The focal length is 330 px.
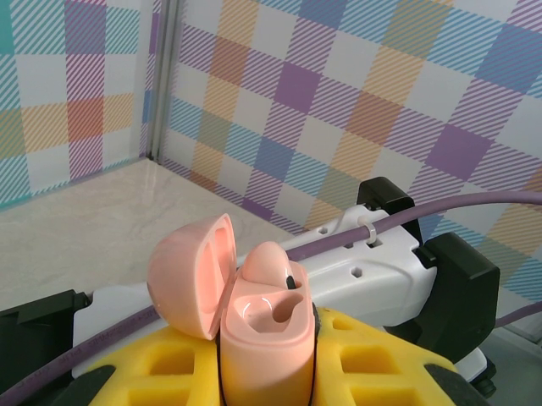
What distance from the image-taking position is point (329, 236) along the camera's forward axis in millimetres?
178

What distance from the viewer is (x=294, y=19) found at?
67.6 centimetres

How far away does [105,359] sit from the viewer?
0.064 meters

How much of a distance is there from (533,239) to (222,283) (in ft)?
2.544

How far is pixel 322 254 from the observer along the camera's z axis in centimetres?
17.4

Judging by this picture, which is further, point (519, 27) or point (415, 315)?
point (519, 27)

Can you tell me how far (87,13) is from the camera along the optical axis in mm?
605

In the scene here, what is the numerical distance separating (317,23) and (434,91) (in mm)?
265

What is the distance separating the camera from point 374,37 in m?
0.628

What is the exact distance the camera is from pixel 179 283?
0.065m

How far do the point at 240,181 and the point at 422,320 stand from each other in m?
0.718

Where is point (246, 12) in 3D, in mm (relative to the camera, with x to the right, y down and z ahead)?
(-43, -414, 711)

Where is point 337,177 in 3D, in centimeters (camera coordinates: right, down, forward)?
(16.3, -6.2, 76.3)

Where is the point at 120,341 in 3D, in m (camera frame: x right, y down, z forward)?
(-0.062, 0.058, 0.140)

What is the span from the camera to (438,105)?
0.626 metres

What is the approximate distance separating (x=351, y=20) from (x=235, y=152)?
395 millimetres

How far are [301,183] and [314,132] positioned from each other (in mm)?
130

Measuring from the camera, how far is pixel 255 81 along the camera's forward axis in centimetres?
76.0

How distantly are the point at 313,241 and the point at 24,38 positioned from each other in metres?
0.616

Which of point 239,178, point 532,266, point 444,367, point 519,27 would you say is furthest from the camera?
point 239,178

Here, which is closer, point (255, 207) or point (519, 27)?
point (519, 27)

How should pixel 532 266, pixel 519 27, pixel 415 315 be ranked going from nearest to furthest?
pixel 415 315 → pixel 519 27 → pixel 532 266

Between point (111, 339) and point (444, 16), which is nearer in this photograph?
point (111, 339)
